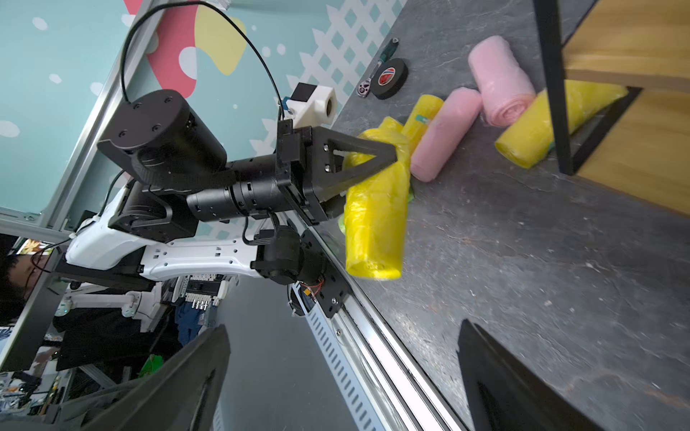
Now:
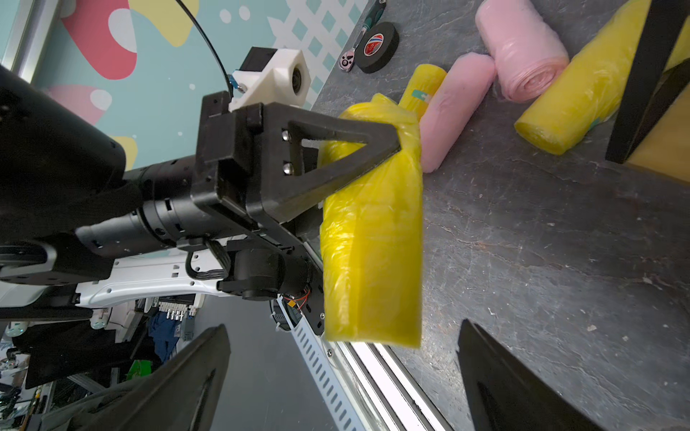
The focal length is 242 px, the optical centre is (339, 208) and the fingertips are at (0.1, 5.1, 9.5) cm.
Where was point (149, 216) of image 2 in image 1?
[236, 192]
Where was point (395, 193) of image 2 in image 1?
[391, 186]
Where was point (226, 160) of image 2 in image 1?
[295, 161]
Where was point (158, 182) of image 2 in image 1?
[242, 172]
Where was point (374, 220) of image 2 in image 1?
[378, 201]
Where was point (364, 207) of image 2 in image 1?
[372, 193]
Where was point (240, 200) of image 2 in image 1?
[298, 186]
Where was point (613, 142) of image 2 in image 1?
[564, 159]
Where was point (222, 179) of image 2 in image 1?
[291, 172]
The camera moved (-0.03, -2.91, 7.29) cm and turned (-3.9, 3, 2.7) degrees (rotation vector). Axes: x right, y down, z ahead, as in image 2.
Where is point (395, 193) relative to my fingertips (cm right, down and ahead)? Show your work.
Match in image 1: (391, 186)
Lens distortion: small, but non-square pixels can throw off triangulation
Depth by eye: about 12.4 cm
Right of the camera = (x - centre x) * depth / focal length = (395 - 339) * 12.4 / 242 = 2.9 cm
Down from the camera = (y - centre y) * depth / focal length = (193 - 208) * 12.4 / 242 = -0.8 cm
From the fingertips = (right, down, depth) - fingertips = (2.9, -0.8, 12.4) - (0.1, 5.1, 9.5) = (2.8, -5.9, 2.9) cm
Would the fingertips close on that exact spot? no
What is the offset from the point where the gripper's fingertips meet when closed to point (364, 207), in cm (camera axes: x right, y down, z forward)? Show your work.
Match in image 1: (372, 193)
Lens distortion: small, but non-square pixels can throw off triangulation
Depth by eye: about 12.2 cm
Right of the camera = (x - centre x) * depth / focal length = (364 - 339) * 12.2 / 242 = 1.3 cm
Down from the camera = (y - centre y) * depth / focal length = (207 - 208) * 12.2 / 242 = -0.1 cm
From the fingertips = (right, down, depth) - fingertips = (1.3, -0.1, 12.2) - (0.1, 5.1, 9.5) = (1.2, -5.2, 2.7) cm
Would the fingertips close on that exact spot? no
